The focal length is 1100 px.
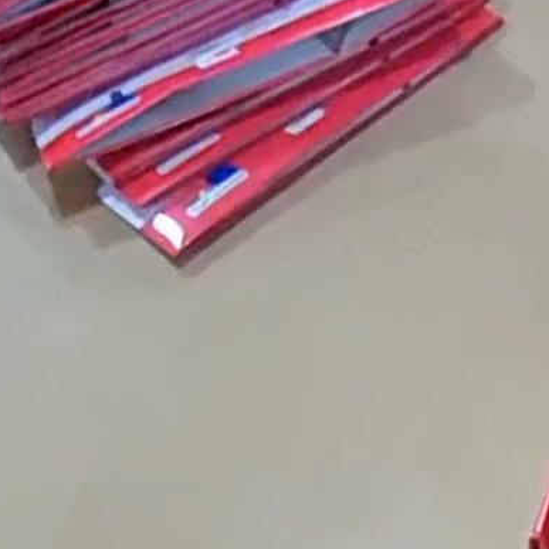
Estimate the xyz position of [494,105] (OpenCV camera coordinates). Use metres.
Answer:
(0.163, -0.125, 0.804)

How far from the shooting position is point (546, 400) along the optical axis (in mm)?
671

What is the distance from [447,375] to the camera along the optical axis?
686 mm

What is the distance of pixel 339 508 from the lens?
0.679m

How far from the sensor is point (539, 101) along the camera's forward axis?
80.8 cm

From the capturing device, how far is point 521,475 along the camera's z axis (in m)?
0.662

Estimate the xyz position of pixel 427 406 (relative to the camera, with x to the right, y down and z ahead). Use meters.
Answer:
(0.095, 0.081, 0.683)

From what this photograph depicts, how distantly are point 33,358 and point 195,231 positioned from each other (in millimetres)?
144

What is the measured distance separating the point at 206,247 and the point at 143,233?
1.90 inches

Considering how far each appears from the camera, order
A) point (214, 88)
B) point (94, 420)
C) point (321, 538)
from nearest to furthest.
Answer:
point (321, 538), point (94, 420), point (214, 88)

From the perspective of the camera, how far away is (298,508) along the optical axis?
685mm

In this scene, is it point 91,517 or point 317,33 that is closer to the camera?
point 91,517

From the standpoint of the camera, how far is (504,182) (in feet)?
2.546

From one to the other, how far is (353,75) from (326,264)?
0.582ft

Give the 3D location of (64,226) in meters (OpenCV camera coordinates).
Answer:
(-0.156, -0.036, 0.826)

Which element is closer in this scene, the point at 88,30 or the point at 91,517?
the point at 91,517

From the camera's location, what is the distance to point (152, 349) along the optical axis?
2.476 feet

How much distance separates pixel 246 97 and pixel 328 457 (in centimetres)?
28.6

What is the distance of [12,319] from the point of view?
0.806m

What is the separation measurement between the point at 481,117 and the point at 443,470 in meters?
0.271

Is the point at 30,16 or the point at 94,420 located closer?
the point at 94,420

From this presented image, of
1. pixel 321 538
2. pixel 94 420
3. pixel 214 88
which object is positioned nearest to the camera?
pixel 321 538

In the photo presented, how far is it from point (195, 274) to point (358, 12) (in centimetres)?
24.0
